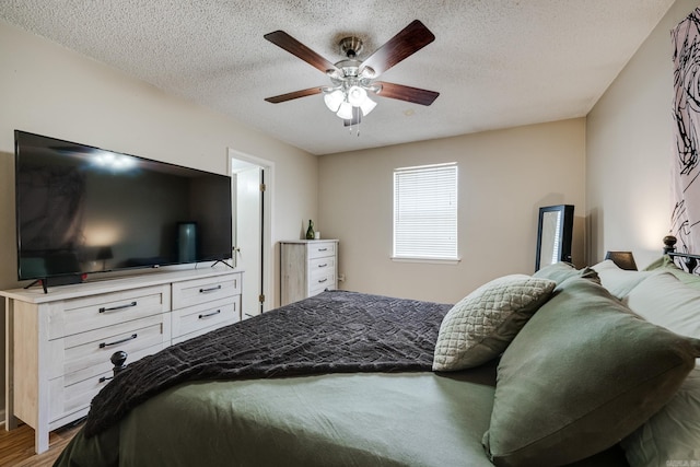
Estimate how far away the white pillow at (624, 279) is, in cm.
128.7
